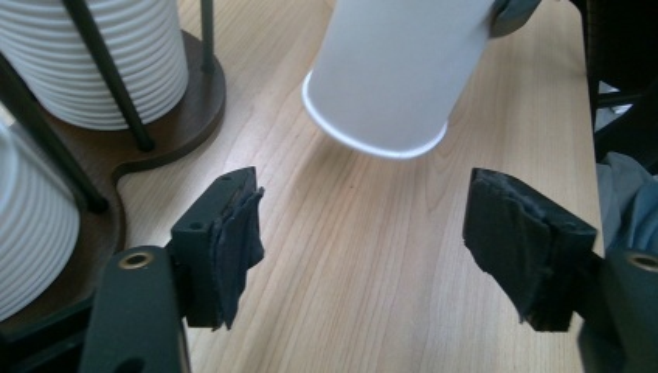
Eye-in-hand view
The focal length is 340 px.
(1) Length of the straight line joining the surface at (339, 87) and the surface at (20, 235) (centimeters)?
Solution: 12.5
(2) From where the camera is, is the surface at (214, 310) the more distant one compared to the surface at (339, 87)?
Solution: no
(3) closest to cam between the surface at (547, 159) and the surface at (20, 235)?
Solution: surface at (20, 235)
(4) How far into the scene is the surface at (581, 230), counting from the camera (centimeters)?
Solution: 6.4
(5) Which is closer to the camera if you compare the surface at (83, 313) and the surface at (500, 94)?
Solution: surface at (83, 313)
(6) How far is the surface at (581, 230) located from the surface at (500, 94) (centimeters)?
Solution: 25.4
